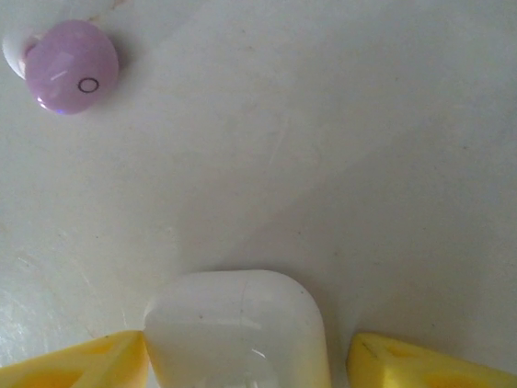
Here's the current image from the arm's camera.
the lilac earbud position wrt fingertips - left by 1.4 inches; up by 2.7 inches; forward by 0.4 inches
